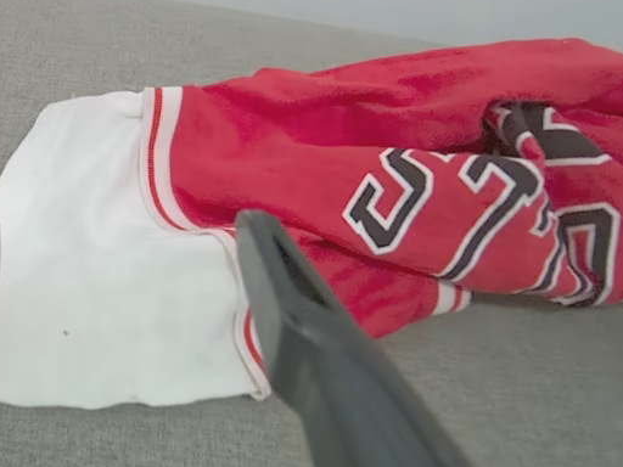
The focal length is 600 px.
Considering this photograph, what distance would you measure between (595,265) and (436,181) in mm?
70

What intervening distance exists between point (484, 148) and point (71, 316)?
193mm

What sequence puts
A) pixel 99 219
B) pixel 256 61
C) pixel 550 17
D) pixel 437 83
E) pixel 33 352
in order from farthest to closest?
1. pixel 550 17
2. pixel 256 61
3. pixel 437 83
4. pixel 99 219
5. pixel 33 352

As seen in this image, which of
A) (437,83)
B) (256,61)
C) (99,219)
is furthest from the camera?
(256,61)

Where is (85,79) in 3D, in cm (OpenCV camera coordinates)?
(-12.2, -8.4, 31.1)

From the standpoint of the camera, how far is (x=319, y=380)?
79 mm

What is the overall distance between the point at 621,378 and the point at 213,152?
0.187m

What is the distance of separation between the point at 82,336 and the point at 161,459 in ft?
0.160

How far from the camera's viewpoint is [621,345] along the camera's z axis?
30.5 centimetres

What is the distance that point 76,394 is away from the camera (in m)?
0.202

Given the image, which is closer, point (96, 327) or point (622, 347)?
point (96, 327)

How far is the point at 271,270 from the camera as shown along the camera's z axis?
0.296ft

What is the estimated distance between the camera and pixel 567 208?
26.7 cm

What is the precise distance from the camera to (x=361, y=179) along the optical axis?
0.241m

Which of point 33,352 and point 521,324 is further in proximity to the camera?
point 521,324

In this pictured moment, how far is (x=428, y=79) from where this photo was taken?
28.3cm

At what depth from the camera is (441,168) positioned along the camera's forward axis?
0.804ft

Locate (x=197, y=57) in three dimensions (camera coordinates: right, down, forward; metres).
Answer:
(-0.067, -0.108, 0.360)

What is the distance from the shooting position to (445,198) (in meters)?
0.243

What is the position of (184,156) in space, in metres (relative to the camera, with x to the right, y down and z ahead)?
(-0.052, -0.031, 0.248)

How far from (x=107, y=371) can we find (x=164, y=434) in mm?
28

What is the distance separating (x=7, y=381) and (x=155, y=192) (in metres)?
0.094

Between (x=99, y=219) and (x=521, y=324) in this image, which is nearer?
(x=99, y=219)
